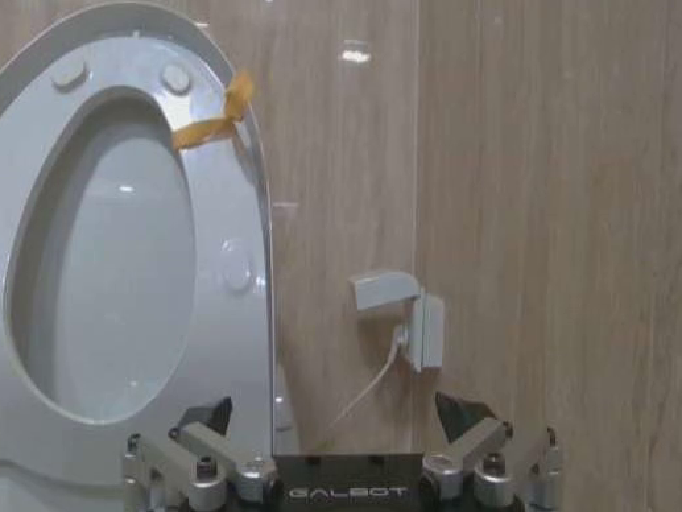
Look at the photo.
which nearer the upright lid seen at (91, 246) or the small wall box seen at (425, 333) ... the upright lid
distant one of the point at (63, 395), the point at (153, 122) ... the point at (153, 122)
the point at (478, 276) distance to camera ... 64.3 cm
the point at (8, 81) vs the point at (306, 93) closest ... the point at (8, 81)
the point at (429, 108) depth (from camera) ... 86.2 cm
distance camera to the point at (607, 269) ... 39.9 cm
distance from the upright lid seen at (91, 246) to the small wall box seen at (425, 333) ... 51.9 cm
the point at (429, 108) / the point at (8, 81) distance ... 68.8 cm
